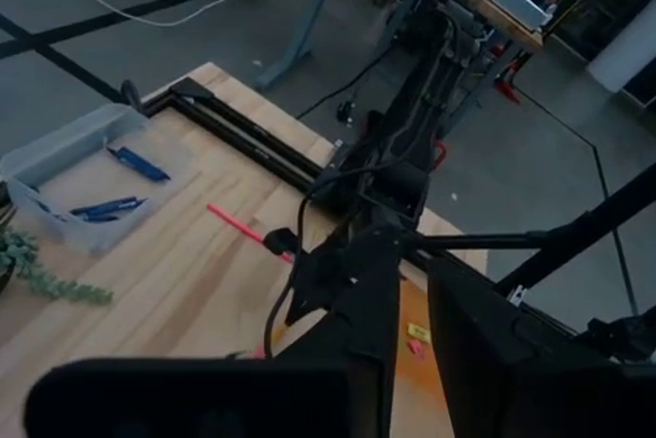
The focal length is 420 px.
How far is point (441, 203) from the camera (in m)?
2.631
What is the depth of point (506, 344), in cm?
6.3
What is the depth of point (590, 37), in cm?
599.4
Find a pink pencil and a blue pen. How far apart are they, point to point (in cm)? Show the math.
Pink pencil: at (213, 208), depth ≈ 68.8 cm
Blue pen: at (135, 162), depth ≈ 65.6 cm
Offset across the image ≈ 13.2 cm
Depth offset = 68.8 - 65.6 = 3.2 cm
Straight-line distance = sqrt(offset across the image^2 + depth offset^2) = sqrt(13.2^2 + 3.2^2) = 13.6 cm
